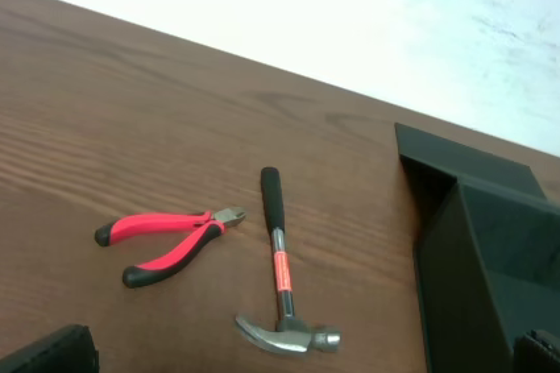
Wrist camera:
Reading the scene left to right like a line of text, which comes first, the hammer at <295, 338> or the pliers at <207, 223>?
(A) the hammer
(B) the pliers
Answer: B
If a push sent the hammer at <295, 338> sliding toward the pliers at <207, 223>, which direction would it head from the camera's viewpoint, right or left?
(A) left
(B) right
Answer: A
